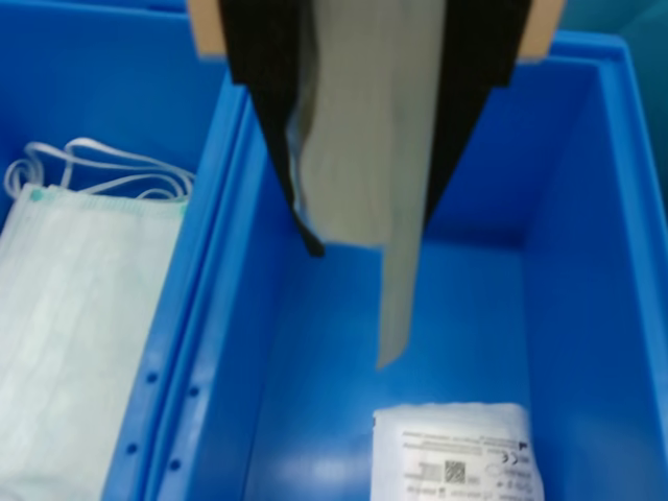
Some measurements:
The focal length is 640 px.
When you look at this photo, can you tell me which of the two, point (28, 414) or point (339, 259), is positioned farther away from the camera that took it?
Point (339, 259).
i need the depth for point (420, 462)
26.2 centimetres.
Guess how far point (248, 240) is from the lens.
22.2 centimetres.
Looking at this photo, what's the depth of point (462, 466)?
26.3 centimetres.
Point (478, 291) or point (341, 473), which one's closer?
Point (341, 473).
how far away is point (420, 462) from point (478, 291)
11.9 centimetres.
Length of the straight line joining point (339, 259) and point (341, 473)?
11.7 centimetres.
